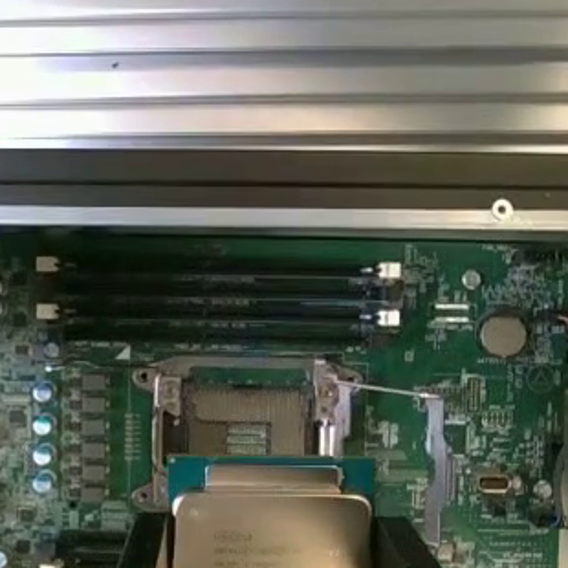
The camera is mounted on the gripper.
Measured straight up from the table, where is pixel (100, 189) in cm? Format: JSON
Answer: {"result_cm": 16.3}
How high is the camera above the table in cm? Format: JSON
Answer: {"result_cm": 33.8}
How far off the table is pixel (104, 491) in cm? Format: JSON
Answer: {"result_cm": 1.6}
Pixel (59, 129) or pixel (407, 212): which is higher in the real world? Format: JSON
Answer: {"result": "pixel (407, 212)"}
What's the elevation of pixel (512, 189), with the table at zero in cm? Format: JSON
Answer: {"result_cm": 15.9}
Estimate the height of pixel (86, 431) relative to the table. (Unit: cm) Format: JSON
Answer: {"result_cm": 1.8}
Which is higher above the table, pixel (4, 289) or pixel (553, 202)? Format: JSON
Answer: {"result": "pixel (553, 202)"}
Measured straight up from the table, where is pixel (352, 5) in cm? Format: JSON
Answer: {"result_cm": 0.0}
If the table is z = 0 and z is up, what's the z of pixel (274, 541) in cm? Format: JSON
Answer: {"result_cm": 19.8}
